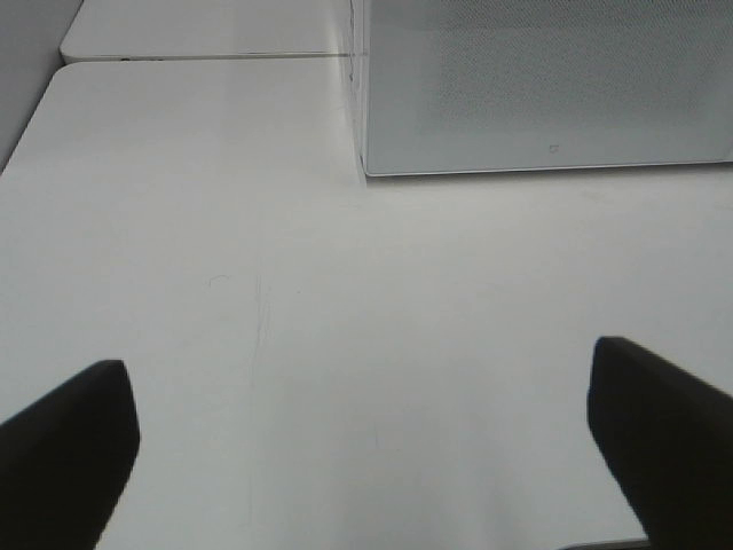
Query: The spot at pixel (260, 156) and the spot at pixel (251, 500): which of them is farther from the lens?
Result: The more distant is the spot at pixel (260, 156).
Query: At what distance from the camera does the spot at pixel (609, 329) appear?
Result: It's about 44.6 cm away.
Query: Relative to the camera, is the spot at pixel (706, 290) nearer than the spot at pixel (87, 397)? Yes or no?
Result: no
